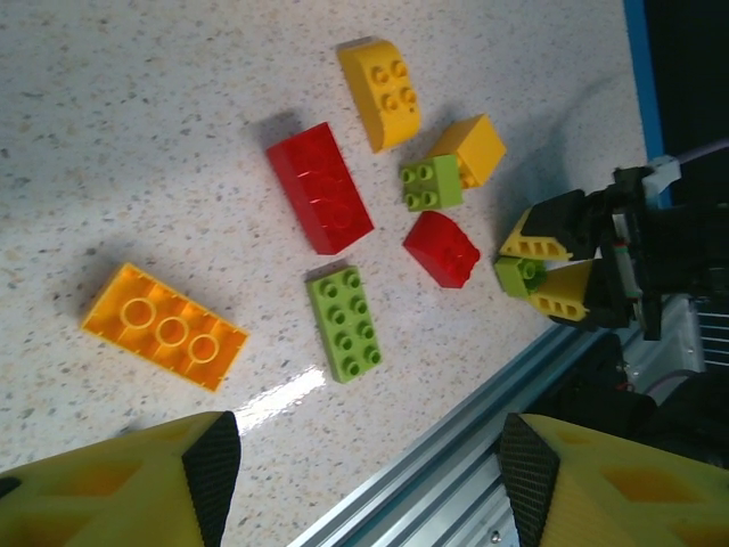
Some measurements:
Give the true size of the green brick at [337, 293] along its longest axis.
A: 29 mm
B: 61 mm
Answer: B
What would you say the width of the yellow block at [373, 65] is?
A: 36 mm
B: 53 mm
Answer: A
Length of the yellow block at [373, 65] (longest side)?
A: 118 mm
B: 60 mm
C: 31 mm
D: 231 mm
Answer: B
